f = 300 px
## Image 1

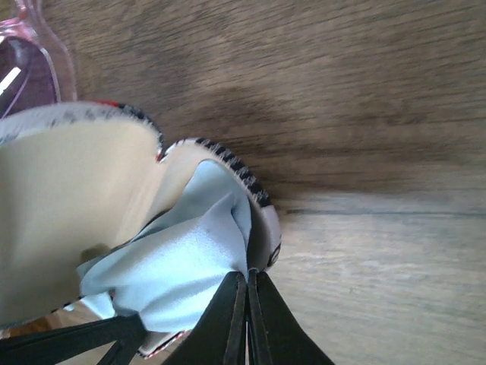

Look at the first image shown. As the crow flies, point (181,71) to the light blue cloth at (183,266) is 7.8 cm.
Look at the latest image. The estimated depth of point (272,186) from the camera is 12.1 cm.
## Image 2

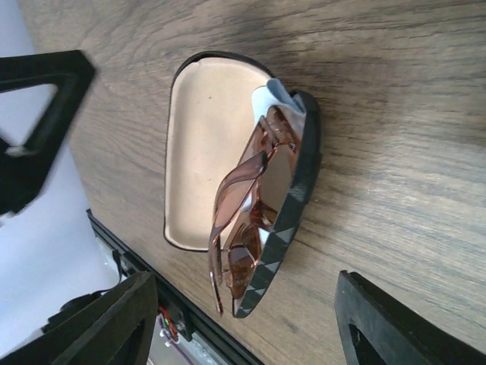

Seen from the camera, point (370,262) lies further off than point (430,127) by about 4.5 cm.
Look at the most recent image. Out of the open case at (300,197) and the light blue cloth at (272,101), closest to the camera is the open case.
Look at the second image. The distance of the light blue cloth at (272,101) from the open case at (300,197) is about 5.1 cm.
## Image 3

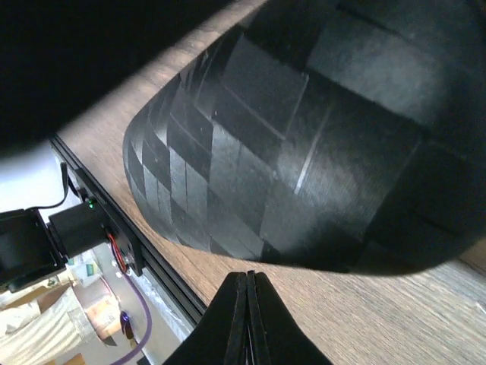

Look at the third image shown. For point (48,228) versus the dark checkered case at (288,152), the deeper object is point (48,228).
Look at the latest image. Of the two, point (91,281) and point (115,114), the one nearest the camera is point (115,114).
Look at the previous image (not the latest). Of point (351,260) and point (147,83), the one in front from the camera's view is point (351,260).
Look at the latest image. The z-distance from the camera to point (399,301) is 10.4 cm.
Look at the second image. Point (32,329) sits 67.1 cm from the camera.
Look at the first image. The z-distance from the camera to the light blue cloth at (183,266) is 11.6 cm.
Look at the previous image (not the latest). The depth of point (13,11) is 49.8 cm.
